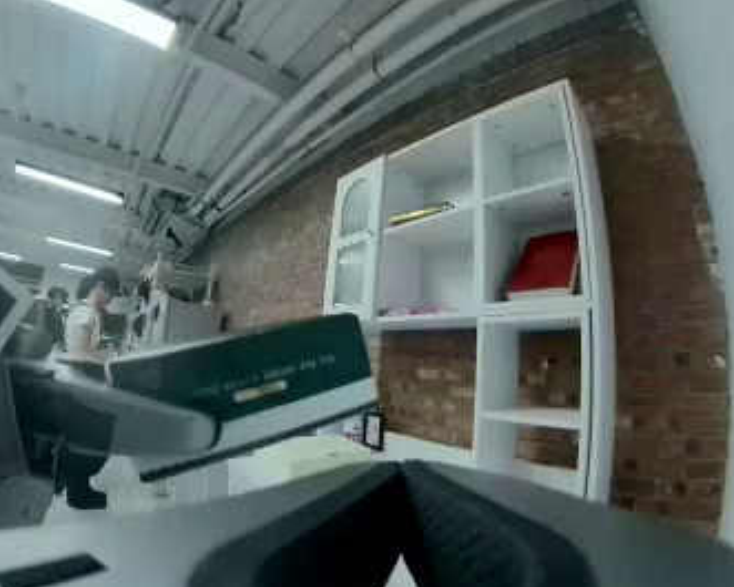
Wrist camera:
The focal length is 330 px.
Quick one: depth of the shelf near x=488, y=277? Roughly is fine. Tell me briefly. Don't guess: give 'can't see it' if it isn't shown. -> About 872 millimeters from the camera.
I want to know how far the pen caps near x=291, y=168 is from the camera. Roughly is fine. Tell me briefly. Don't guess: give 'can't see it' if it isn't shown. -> can't see it
